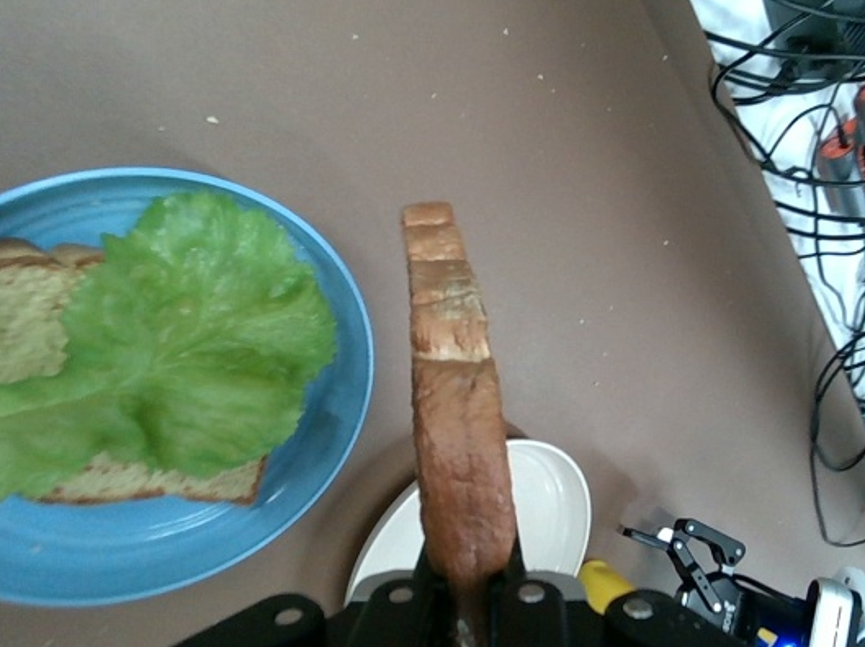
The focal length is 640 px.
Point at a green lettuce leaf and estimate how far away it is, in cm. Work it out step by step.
Location: (203, 327)
Edge pixels: (139, 219), (168, 469)
Size in the image = √((168 - 139)² + (469 - 219)²) = 252 px
Physical size ≈ 10.7 cm
Distance from the camera = focal length × physical size / size in the image = 640 × 10.7 / 252 = 27.2 cm
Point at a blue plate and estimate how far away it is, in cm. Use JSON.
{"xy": [58, 556], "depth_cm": 27.8}
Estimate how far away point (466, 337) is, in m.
0.123
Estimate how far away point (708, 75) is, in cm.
48.0
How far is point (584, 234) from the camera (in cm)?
44.4
